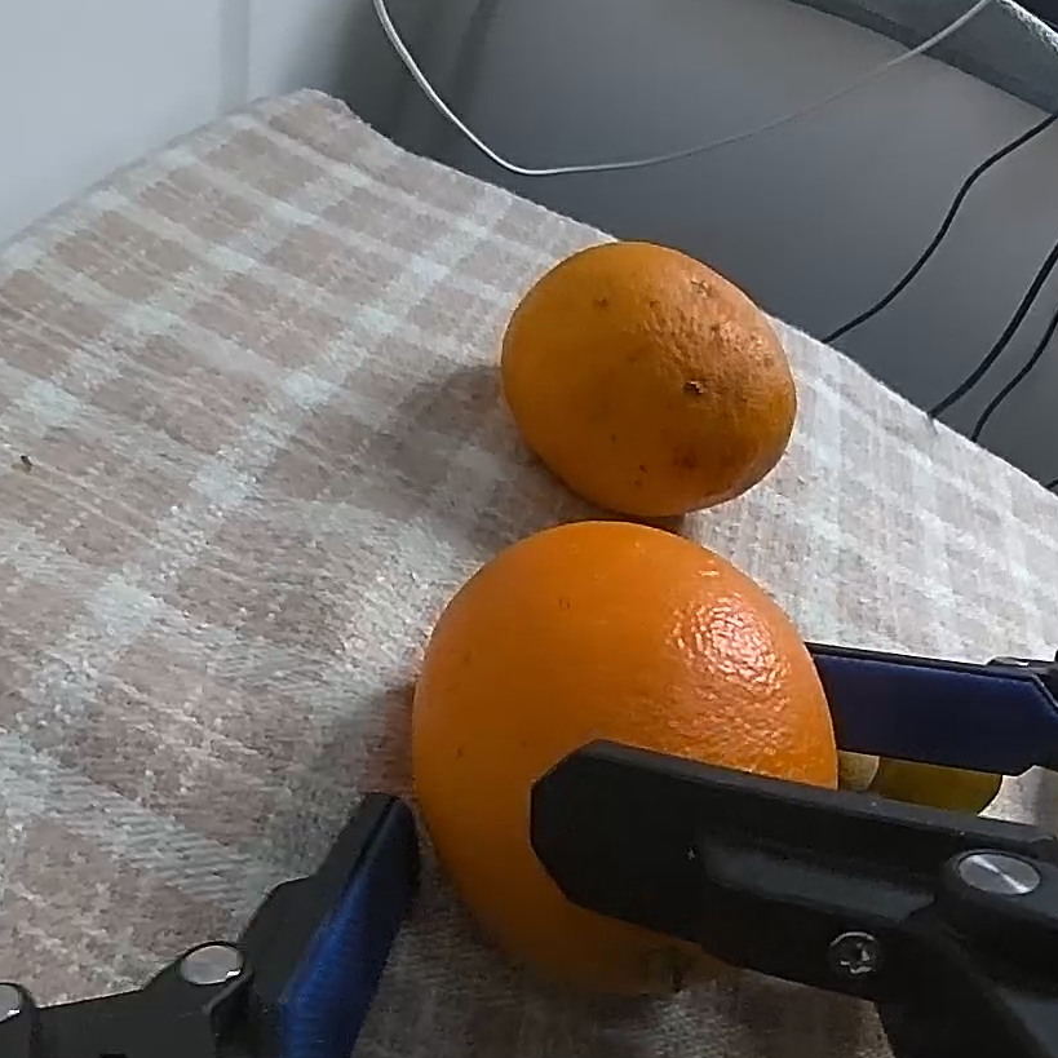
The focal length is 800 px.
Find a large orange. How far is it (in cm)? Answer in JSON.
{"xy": [650, 385], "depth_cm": 16.8}
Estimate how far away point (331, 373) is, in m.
0.185
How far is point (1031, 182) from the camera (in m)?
0.364
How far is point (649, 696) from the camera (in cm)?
9.7
